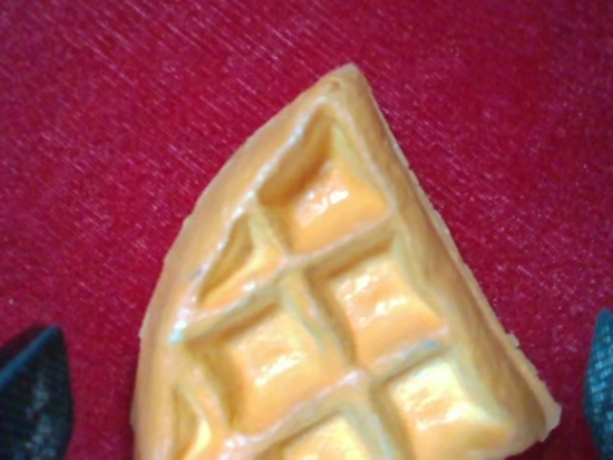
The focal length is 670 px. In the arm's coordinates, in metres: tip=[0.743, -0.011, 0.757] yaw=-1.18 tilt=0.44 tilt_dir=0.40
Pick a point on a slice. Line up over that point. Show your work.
Slice: at (320, 325)
Going straight down, the gripper lands at: (330, 368)
Error right in the picture ≈ -0.001 m
Error up in the picture ≈ 0.008 m
Picture right, in the arm's axes = (cos(yaw), sin(yaw)) = (cos(-1.18), sin(-1.18)) = (0.381, -0.925)
Picture up, in the arm's axes = (-sin(yaw), cos(yaw)) = (0.925, 0.381)
Move = error right · picture right + error up · picture up = -0.001 · (0.381, -0.925) + 0.008 · (0.925, 0.381) = (0.007, 0.004) m
Target = tip + move = (0.743, -0.011) + (0.007, 0.004) = (0.750, -0.007) m
Length of the move = √(0.007² + 0.004²) = 0.008 m
Lined up before the move (within 0.02 m)? 0.008 < 0.02, so yes
